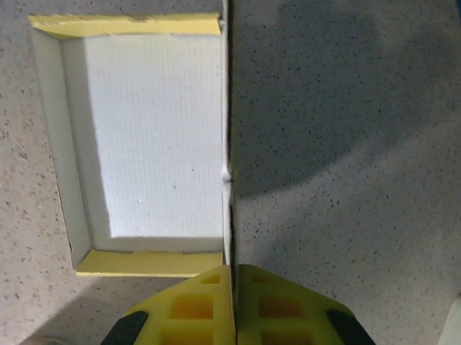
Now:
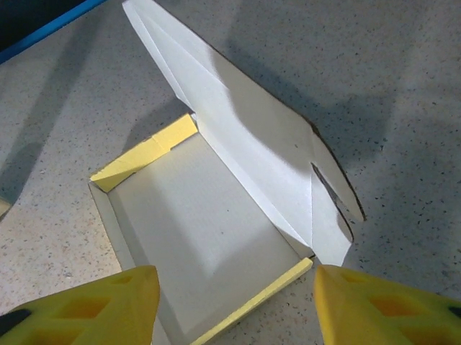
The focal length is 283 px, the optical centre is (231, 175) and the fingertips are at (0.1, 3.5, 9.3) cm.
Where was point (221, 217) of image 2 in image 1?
[182, 172]
